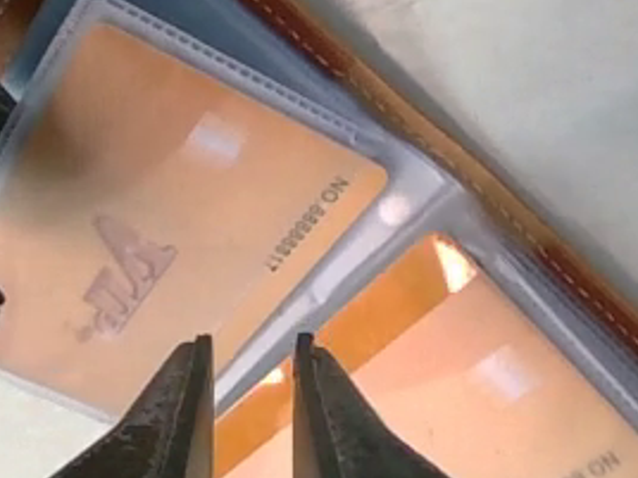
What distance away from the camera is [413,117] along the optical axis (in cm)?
16.8

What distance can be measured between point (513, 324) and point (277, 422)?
55 millimetres

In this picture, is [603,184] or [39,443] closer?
[603,184]

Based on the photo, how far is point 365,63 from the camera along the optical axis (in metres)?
0.17

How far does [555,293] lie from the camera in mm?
170

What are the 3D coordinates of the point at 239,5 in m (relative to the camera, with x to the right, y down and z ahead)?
(-0.013, -0.037, 0.165)

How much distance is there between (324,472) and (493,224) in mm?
82

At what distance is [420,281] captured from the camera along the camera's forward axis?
0.560 ft

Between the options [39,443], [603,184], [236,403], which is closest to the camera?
[603,184]

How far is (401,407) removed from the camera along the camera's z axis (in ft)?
0.60

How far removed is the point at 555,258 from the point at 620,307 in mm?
13

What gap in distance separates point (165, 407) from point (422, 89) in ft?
0.25

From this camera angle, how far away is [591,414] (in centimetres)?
16.7

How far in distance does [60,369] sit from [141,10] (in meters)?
0.08

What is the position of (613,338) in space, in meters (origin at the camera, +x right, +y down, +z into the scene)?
(0.048, 0.016, 0.170)

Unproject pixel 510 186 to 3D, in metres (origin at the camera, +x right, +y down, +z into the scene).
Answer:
(0.031, -0.009, 0.169)

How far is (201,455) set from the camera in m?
0.11

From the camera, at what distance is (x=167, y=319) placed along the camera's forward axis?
0.20 m

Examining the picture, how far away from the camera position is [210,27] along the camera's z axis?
0.17 meters

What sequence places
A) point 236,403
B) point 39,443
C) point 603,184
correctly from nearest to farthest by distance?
1. point 603,184
2. point 236,403
3. point 39,443

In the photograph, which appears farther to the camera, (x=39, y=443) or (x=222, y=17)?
(x=39, y=443)

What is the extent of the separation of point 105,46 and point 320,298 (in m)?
0.06
